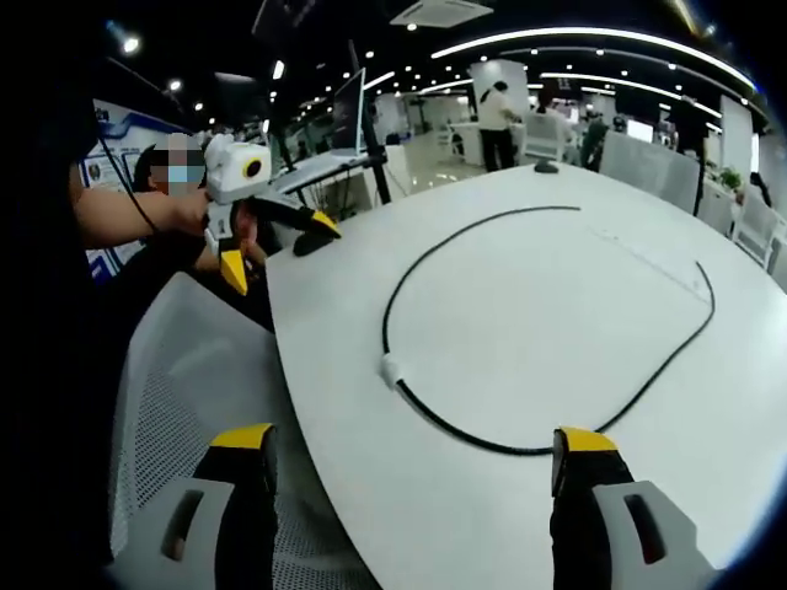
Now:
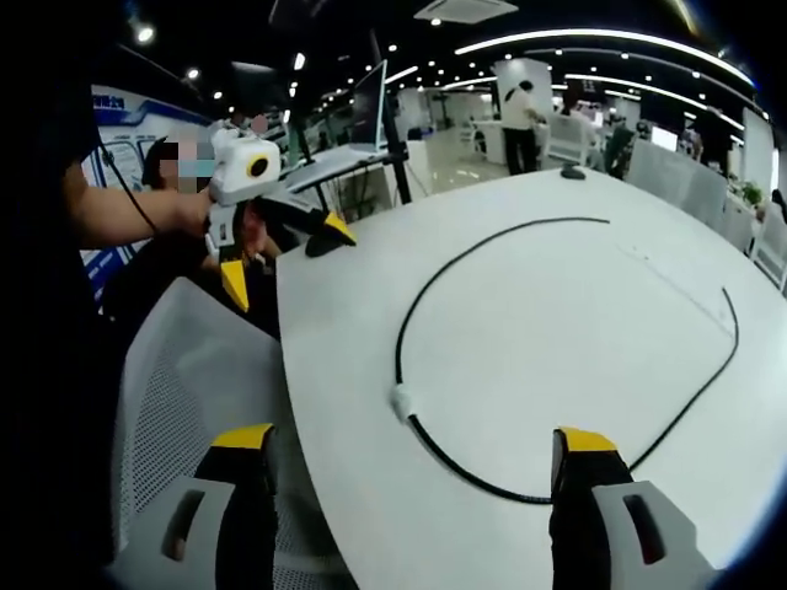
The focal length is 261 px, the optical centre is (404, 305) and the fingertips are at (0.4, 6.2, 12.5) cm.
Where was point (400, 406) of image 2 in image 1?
[389, 374]
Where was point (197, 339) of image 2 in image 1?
[196, 333]
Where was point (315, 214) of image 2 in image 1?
[303, 211]
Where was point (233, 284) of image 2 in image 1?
[233, 270]
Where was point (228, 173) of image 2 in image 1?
[225, 174]
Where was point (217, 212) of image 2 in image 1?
[214, 209]
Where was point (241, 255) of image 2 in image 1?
[240, 246]
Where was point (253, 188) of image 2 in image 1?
[248, 188]
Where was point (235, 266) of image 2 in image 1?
[235, 254]
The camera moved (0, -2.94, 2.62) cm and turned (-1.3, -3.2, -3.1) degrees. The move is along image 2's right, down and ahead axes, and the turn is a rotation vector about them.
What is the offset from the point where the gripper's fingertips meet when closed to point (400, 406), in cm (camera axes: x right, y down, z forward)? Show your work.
Match in image 1: (389, 374)
Lens distortion: too large to triangulate
Estimated depth ≈ 22.8 cm
Right of the camera ≈ -0.4 cm
Down from the camera ≈ 9.4 cm
Offset = (right, down, depth) - fingertips = (-0.4, 9.4, 22.8) - (0.4, 6.2, 12.5) = (-0.8, 3.2, 10.3) cm
Between the fingers? no
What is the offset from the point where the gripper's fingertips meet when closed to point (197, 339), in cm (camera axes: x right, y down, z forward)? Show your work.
Match in image 1: (196, 333)
Lens distortion: too large to triangulate
Estimated depth ≈ 22.9 cm
Right of the camera ≈ -24.0 cm
Down from the camera ≈ 4.0 cm
Offset = (right, down, depth) - fingertips = (-24.0, 4.0, 22.9) - (0.4, 6.2, 12.5) = (-24.4, -2.2, 10.4) cm
Between the fingers? no
